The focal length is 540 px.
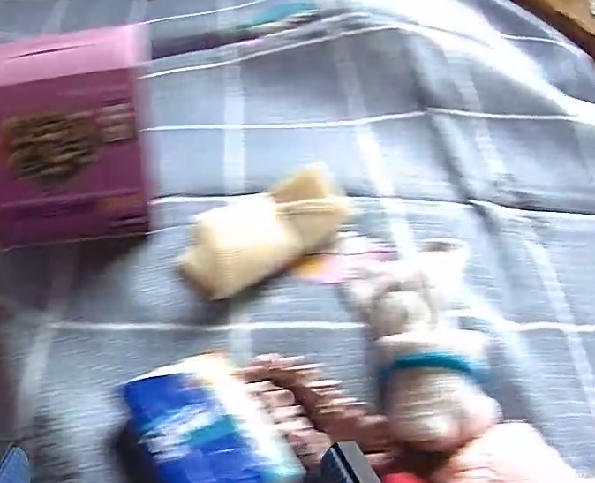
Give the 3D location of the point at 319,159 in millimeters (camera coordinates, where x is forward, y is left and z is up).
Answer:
(404, -17, 61)

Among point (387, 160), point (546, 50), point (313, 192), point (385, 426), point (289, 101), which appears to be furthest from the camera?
point (546, 50)

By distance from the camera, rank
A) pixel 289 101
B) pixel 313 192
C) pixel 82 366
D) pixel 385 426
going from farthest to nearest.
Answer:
pixel 289 101, pixel 313 192, pixel 82 366, pixel 385 426

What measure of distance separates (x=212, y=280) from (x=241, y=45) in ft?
1.020

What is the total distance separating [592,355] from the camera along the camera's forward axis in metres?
0.294

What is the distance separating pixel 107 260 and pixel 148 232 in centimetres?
3.3

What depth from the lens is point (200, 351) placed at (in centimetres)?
27.0

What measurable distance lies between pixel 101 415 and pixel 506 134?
1.247ft

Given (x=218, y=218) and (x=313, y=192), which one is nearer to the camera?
(x=218, y=218)

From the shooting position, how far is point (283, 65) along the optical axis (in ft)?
1.608

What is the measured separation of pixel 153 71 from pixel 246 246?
294mm

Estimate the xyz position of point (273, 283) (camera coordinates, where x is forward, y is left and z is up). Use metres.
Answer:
(0.310, 0.014, -0.024)

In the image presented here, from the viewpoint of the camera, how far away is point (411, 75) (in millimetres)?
461

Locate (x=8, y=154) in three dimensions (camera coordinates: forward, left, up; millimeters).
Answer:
(263, 154, 51)

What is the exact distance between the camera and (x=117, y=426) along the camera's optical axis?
23.0 cm

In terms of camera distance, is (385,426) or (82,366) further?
(82,366)

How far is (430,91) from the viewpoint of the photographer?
45.1cm

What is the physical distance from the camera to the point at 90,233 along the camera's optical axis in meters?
0.317

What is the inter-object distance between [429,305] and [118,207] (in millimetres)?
184

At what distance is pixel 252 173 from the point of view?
383 mm

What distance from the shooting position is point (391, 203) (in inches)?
14.56

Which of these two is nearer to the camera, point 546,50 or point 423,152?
point 423,152

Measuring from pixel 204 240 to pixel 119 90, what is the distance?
93 mm
